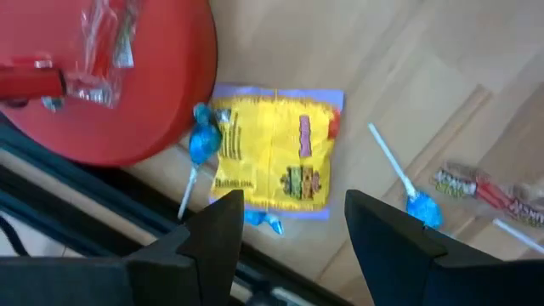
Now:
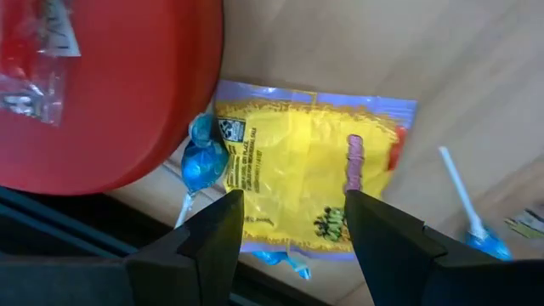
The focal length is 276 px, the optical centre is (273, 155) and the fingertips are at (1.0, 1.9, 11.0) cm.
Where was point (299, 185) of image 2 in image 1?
[268, 152]
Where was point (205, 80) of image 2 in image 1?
[205, 82]
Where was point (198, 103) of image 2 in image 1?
[200, 95]
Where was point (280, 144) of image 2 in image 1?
[254, 123]
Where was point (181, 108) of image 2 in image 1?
[188, 97]
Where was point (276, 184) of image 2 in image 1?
[252, 152]
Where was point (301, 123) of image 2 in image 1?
[267, 108]
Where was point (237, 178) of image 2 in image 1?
[226, 148]
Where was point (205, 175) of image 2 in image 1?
[205, 147]
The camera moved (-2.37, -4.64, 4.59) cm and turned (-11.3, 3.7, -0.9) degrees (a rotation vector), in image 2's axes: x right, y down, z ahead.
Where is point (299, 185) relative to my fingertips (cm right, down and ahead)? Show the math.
Match in image 1: (268, 152)
Lens distortion: small
With the camera's turn undone = (268, 152) rotated by (11.3, -3.7, 0.9) degrees = (250, 96)
Parallax in y = 96 - 185 = -89 px
Pixels from centre = 96 - 155 = -59 px
Depth = (focal length * move down - pixels from centre * move ahead) / parallax = (276 * (-4.64) - (-59) * 4.59) / (-89) = (-1280.64 - (-270.81)) / (-89) = -1009.83 / (-89) = 11.3 cm
Right of the camera = (x - centre x) * depth / focal length = (299 - 273) * 11.3 / 276 = 1.1 cm
Down from the camera = (y - centre y) * depth / focal length = (185 - 155) * 11.3 / 276 = 1.2 cm
Offset = (right, down, depth) - fingertips = (1.1, 1.2, 11.3) - (1.0, 1.9, 11.0) = (0.1, -0.7, 0.3) cm
Is that point where the fingertips would close? maybe
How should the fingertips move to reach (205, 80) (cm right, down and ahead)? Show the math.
Match in image 1: (205, 82)
Lens distortion: small
With the camera's turn undone = (205, 82) rotated by (11.3, -3.7, 0.9) degrees = (181, 16)
Parallax in y = 16 - 80 = -64 px
Pixels from centre = 16 - 155 = -139 px
Depth = (focal length * move down - pixels from centre * move ahead) / parallax = (276 * (-4.64) - (-139) * 4.59) / (-64) = (-1280.64 - (-638.01)) / (-64) = -642.63 / (-64) = 10.0 cm
Right of the camera = (x - centre x) * depth / focal length = (205 - 273) * 10.0 / 276 = -2.5 cm
Down from the camera = (y - centre y) * depth / focal length = (80 - 155) * 10.0 / 276 = -2.7 cm
Offset = (right, down, depth) - fingertips = (-2.5, -2.7, 10.0) - (1.0, 1.9, 11.0) = (-3.5, -4.6, -1.0) cm
Is that point where the fingertips would close? no
